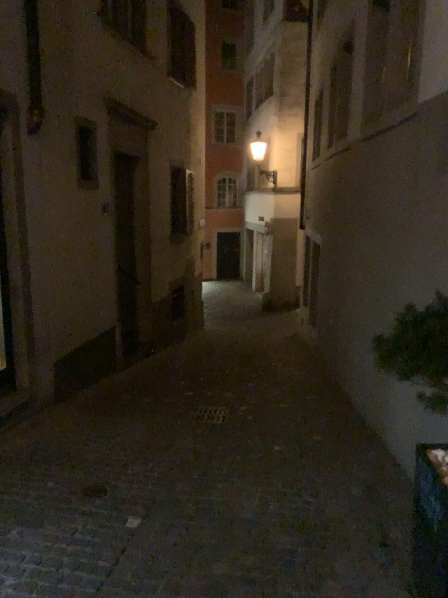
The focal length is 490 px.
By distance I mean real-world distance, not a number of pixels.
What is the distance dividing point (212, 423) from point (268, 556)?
2.18 m

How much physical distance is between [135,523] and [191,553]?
1.55 ft

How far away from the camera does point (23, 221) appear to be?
4.55 m

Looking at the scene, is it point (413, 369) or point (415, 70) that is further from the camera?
point (415, 70)

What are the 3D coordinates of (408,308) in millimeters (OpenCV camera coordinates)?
(792, 68, 2100)

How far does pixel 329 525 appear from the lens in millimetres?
3043

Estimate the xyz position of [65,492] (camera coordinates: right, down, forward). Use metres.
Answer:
(-1.07, 1.36, 3.33)

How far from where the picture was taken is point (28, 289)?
4688mm

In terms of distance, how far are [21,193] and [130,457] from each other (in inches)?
100

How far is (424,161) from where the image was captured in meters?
3.62

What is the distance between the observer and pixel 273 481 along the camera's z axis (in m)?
3.65

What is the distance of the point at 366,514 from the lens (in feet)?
10.5

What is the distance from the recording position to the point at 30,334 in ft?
15.7

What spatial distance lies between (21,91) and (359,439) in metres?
4.36

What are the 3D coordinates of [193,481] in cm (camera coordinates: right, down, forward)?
(-22, 139, 362)

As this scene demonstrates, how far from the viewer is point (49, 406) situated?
4980 millimetres

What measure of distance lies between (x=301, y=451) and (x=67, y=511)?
2.00 meters

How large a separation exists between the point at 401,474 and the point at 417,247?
5.63ft

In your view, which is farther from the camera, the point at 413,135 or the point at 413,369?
the point at 413,135

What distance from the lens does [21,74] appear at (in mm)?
4281
